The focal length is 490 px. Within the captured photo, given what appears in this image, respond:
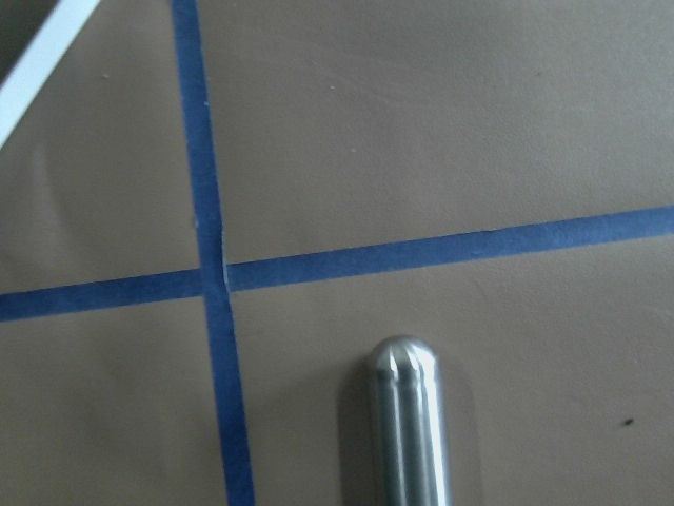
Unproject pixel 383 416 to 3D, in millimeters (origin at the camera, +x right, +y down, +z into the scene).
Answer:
(15, 52, 160)

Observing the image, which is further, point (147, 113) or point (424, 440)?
point (147, 113)

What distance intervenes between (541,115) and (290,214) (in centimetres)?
9.7

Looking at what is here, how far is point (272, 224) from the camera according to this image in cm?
17.7

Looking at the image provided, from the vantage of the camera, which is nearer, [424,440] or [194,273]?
[424,440]

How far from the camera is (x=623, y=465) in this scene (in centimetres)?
17.0

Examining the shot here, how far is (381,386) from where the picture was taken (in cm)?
15.9

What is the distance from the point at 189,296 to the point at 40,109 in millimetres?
89

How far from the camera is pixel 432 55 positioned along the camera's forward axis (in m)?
0.177

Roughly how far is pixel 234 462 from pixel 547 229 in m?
0.138

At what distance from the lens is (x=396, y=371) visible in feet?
0.511

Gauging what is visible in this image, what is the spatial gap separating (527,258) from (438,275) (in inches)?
1.25

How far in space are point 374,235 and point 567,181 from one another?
0.232ft

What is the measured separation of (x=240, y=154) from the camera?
7.00 inches

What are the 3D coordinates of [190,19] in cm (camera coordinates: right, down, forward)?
(-5.4, -8.7, 18.0)

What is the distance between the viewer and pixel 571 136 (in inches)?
6.86

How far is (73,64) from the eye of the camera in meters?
0.181

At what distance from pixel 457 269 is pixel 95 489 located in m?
0.152

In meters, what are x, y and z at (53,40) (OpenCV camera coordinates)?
(-0.103, -0.078, 0.176)

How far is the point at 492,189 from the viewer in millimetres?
175
